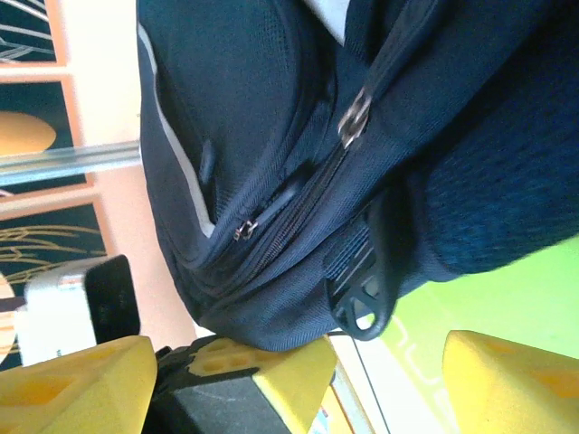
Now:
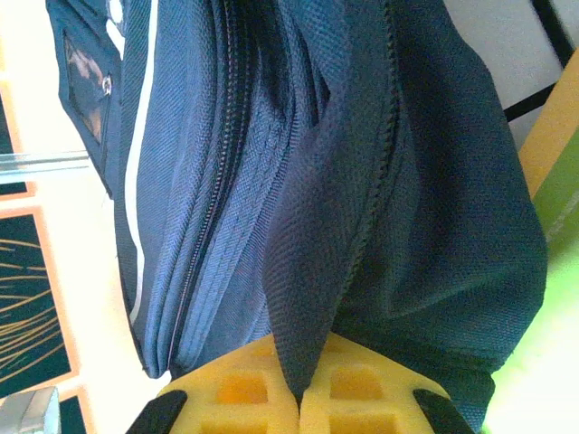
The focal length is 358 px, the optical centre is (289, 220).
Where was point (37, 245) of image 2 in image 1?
[98, 231]
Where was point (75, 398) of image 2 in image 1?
hidden
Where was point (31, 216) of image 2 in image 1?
[91, 205]
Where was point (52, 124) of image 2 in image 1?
[106, 115]
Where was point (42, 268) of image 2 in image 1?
[103, 252]
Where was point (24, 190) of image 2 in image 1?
[84, 181]
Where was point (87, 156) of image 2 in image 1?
[137, 147]
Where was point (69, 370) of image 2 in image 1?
hidden
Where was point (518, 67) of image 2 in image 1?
out of view
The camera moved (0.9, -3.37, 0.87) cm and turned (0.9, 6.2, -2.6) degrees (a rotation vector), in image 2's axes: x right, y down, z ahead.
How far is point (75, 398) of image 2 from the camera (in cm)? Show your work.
Match in image 1: hidden, so can't triangulate
Depth by eye ≈ 62.6 cm
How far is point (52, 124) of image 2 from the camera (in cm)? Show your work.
Match in image 1: (106, 115)
Lens distortion: small
Without the rotation = (106, 115) rotated by (-0.9, -6.2, 2.6) degrees = (60, 105)
Parallax in y = 105 - 124 = -19 px
Pixels from centre = 105 - 220 = -115 px
Depth = (focal length · move down - pixels from centre · move ahead) / parallax = (358 · (-3.37) - (-115) · 0.87) / (-19) = (-1206.46 - (-100.05)) / (-19) = -1106.41 / (-19) = 58.2 cm
